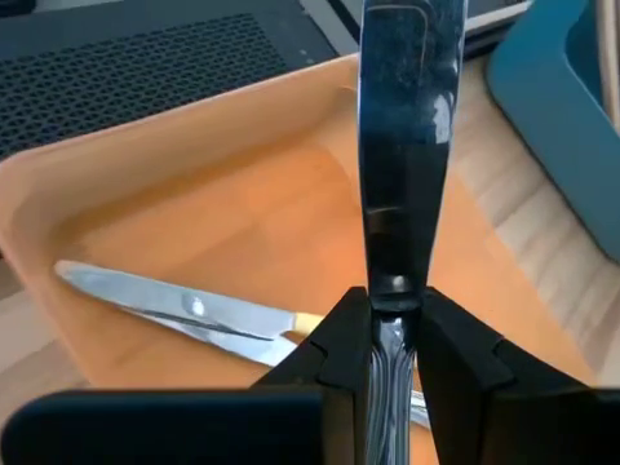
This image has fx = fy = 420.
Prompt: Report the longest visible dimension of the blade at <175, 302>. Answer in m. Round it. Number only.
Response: 0.10

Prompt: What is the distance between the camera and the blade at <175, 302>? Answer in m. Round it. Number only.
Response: 0.19

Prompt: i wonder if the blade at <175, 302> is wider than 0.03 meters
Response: Nope.

